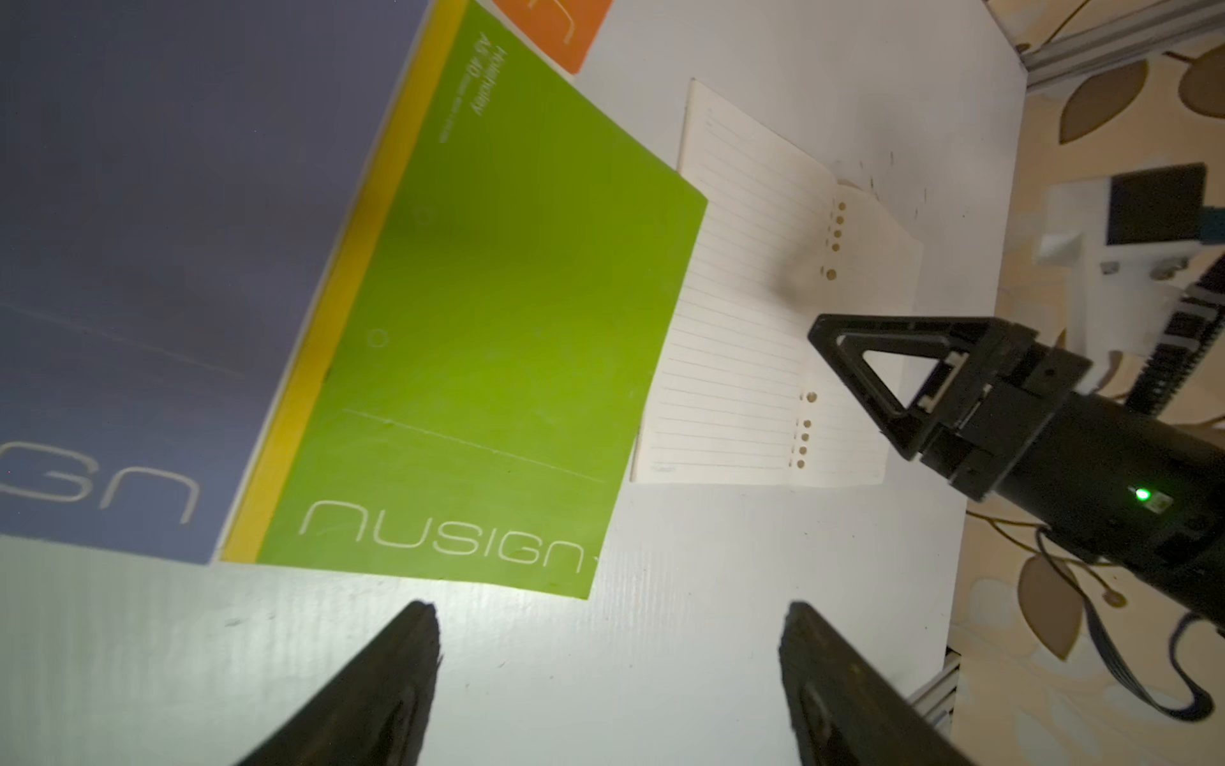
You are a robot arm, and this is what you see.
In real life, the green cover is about 21cm long.
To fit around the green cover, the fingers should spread 14cm.
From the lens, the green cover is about 18cm away.
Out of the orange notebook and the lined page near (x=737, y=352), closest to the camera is the orange notebook.
